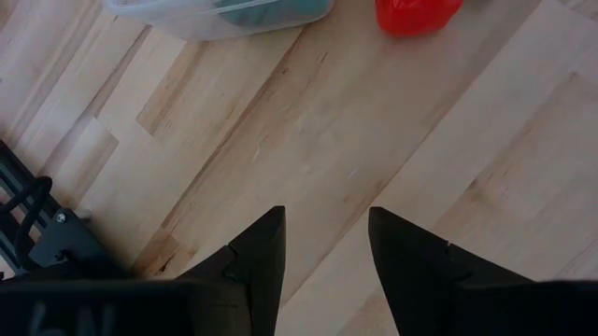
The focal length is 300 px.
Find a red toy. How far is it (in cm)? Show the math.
Location: (409, 18)
Edge pixels: (377, 18), (449, 18)
Size in pixels = 449 − 377 = 72 px
True size ≈ 5.0 cm
Depth = focal length × true size ÷ size in pixels = 300 × 5.0 ÷ 72 = 20.8 cm
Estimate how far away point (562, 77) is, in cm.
21.4
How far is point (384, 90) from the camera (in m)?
0.245
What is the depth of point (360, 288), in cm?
24.6
